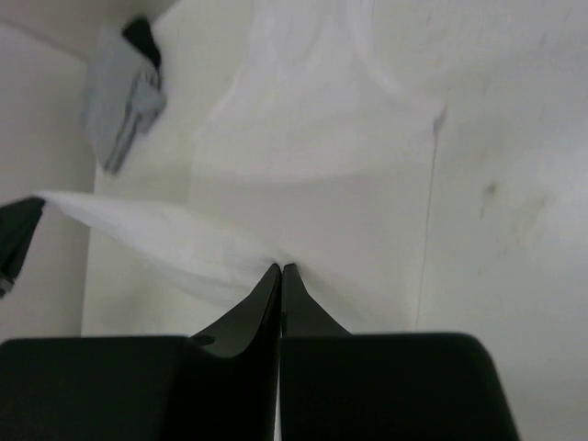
If you measured straight from the spot at pixel (526,315) to the spot at pixel (482,172) with a ruler, what would you get? Give it in mm. A rough figure will do. Reply in plain English.

The distance of the spot at pixel (526,315) from the spot at pixel (482,172) is about 103mm.

What's farther from the viewpoint: the spot at pixel (444,196) or the spot at pixel (526,315)? Reply in plain English.

Out of the spot at pixel (444,196) and the spot at pixel (526,315), the one further from the camera is the spot at pixel (444,196).

If you measured straight from the spot at pixel (203,96) to the spot at pixel (444,196) with a ruler, what would you get? Give it in mm. A rough figure will do. Reply in plain English.

A straight line from the spot at pixel (203,96) to the spot at pixel (444,196) would be 376mm long.

Of the spot at pixel (482,172) and the spot at pixel (176,191), which sits deeper in the scene? Reply in plain English.

Depth comparison of the spot at pixel (482,172) and the spot at pixel (176,191): the farther is the spot at pixel (176,191).

